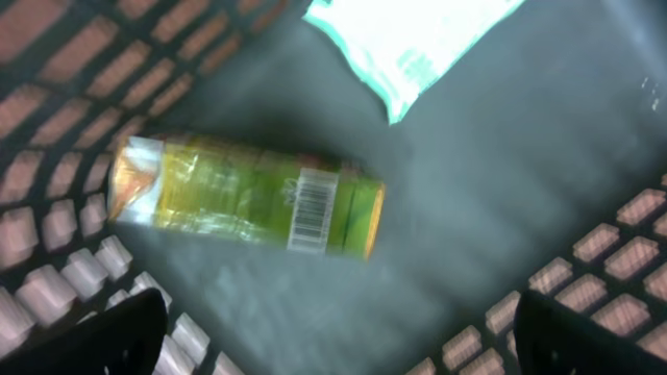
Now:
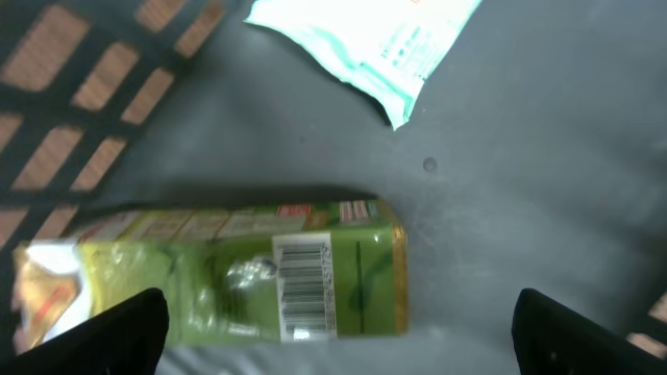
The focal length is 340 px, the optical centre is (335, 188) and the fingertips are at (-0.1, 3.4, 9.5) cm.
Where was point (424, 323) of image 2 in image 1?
[378, 260]
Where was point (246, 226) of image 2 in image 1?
[278, 158]
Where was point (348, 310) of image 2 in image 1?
[337, 235]
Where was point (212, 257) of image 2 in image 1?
[257, 172]
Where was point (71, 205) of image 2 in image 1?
[145, 116]
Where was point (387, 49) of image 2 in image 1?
[400, 66]
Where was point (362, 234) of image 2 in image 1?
[359, 181]
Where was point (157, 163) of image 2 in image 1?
[210, 102]
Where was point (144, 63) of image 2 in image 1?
[227, 32]
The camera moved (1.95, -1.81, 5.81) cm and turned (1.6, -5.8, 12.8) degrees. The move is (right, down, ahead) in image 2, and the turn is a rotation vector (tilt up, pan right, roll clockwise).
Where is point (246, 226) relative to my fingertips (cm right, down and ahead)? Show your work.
Same point in image 1: (278, 158)
Lens distortion: small
Corrected for the turn = (278, 158) rotated by (-1.6, 5.8, -12.8) degrees = (309, 177)
Disparity in x = 309 - 246 = 63 px
Pixels from centre = 309 - 335 = -26 px
Depth = (focal length · move right - pixels from centre · move ahead) / disparity = (340 · 1.95 - (-26) · 5.81) / 63 = (663 - (-151.06)) / 63 = 814.06 / 63 = 12.9 cm
Right of the camera = (x - centre x) · depth / focal length = (246 - 335) · 12.9 / 340 = -3.4 cm
Down from the camera = (y - centre y) · depth / focal length = (226 - 188) · 12.9 / 340 = 1.4 cm
From the fingertips = (right, down, depth) - fingertips = (-3.4, 1.4, 12.9) - (-0.1, 3.4, 9.5) = (-3.3, -2.0, 3.4) cm
If I closed now, would that point be between the fingertips? no
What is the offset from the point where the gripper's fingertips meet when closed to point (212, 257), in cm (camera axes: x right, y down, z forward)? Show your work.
Same point in image 1: (257, 172)
Lens distortion: small
Corrected for the turn = (257, 172) rotated by (-1.6, 5.8, -12.8) degrees = (292, 195)
Disparity in x = 292 - 212 = 80 px
Pixels from centre = 292 - 335 = -43 px
Depth = (focal length · move right - pixels from centre · move ahead) / disparity = (340 · 1.95 - (-43) · 5.81) / 80 = (663 - (-249.83)) / 80 = 912.83 / 80 = 11.4 cm
Right of the camera = (x - centre x) · depth / focal length = (212 - 335) · 11.4 / 340 = -4.1 cm
Down from the camera = (y - centre y) · depth / focal length = (257 - 188) · 11.4 / 340 = 2.3 cm
From the fingertips = (right, down, depth) - fingertips = (-4.1, 2.3, 11.4) - (-0.1, 3.4, 9.5) = (-4.0, -1.1, 1.9) cm
If I closed now, would that point be between the fingertips? no
